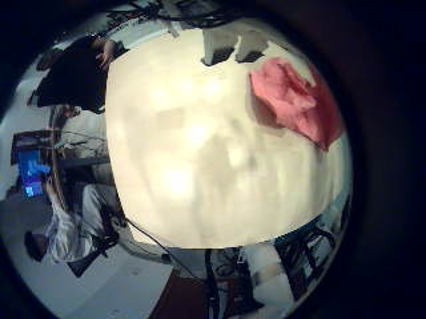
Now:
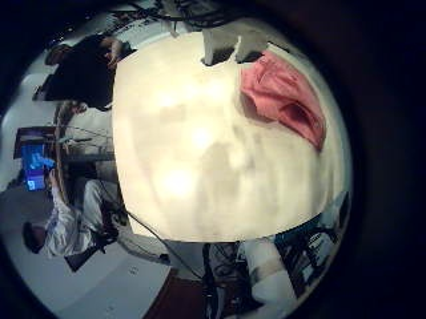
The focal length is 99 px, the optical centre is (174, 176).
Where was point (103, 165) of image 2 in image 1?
[99, 168]
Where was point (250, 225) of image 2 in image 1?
[251, 228]
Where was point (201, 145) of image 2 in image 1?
[200, 149]
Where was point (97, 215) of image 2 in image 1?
[97, 220]
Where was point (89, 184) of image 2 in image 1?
[87, 188]
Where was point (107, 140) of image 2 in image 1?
[103, 142]
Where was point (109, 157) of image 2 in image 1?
[105, 160]
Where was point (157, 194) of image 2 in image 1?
[156, 200]
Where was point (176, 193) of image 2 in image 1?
[175, 199]
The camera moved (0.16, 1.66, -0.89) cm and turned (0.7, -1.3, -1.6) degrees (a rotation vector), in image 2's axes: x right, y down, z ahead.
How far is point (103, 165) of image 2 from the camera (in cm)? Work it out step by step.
In image 1: (99, 168)
Lens distortion: too large to triangulate
Estimated depth: about 141.2 cm
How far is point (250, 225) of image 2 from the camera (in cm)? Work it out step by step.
In image 1: (251, 228)
Lens distortion: too large to triangulate
Estimated depth: about 19.5 cm
